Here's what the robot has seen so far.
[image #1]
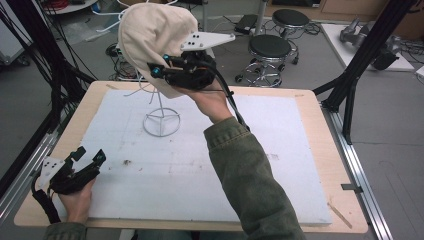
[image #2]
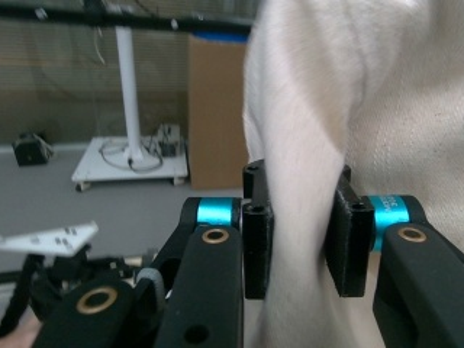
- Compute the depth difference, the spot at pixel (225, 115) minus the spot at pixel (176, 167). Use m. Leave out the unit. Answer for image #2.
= -0.28
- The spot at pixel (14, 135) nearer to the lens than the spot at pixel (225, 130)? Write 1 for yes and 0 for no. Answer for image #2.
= 0
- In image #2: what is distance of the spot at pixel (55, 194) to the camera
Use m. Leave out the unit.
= 1.89
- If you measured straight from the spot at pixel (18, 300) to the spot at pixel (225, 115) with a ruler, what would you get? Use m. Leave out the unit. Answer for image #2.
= 1.51
